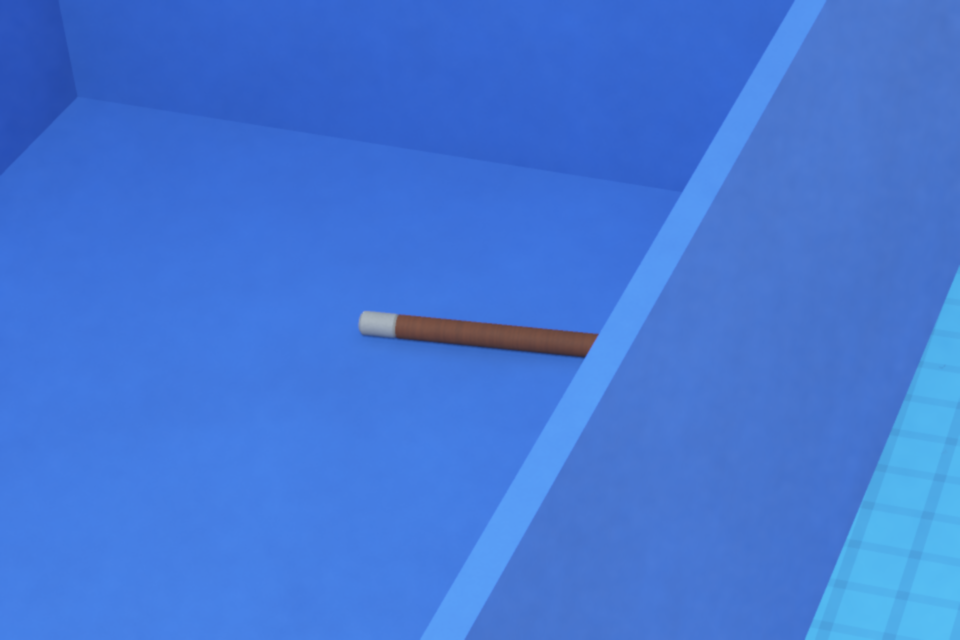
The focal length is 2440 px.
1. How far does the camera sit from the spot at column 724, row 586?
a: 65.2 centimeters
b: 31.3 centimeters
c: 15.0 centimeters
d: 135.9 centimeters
a
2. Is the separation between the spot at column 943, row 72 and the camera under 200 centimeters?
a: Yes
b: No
a
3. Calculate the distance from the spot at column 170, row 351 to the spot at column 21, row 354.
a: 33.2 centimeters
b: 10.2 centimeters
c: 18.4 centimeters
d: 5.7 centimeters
d
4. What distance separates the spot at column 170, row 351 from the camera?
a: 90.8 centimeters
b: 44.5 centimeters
a
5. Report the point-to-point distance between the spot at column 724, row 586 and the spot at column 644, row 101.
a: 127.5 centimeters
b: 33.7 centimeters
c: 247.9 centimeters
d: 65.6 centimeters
b
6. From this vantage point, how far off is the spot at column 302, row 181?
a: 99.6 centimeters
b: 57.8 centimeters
a
